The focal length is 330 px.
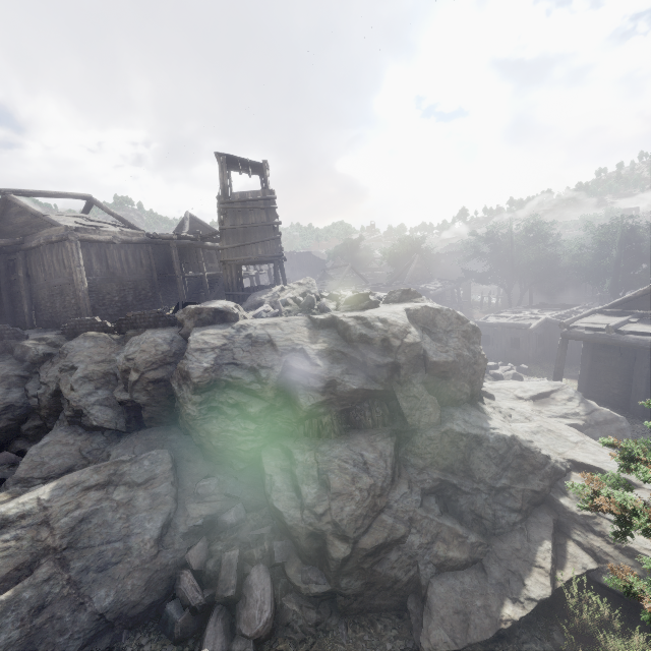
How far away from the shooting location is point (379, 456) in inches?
357

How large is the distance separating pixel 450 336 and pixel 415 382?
8.02 ft

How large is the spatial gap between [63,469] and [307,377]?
9.07 m

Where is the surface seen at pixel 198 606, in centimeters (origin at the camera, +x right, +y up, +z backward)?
(-287, -637, -737)

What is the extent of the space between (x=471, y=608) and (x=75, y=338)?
59.8ft

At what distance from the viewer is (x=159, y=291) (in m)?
23.2

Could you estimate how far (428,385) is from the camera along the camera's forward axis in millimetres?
10508

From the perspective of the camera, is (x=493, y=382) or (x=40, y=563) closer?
(x=40, y=563)

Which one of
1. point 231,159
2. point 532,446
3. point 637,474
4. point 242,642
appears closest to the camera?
point 637,474

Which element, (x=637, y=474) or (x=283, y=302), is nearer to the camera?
(x=637, y=474)

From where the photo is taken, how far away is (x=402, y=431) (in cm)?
1009

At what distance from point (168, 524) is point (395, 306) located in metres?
9.83

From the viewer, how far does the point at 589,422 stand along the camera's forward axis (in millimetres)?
14016

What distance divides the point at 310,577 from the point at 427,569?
2.76m

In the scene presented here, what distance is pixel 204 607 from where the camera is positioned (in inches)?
291

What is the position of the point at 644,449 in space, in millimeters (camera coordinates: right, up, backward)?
(5453, -2113, -5566)

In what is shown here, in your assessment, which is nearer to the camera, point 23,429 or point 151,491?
point 151,491

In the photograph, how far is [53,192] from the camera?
2136 centimetres

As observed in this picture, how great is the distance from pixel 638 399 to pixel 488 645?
15.4 m

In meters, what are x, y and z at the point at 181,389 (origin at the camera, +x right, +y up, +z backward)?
(-4.72, -2.08, -10.66)

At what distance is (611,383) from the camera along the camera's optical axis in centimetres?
1741

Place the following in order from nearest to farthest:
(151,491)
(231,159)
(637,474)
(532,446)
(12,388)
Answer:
(637,474), (151,491), (532,446), (12,388), (231,159)

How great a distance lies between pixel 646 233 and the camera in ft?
97.5
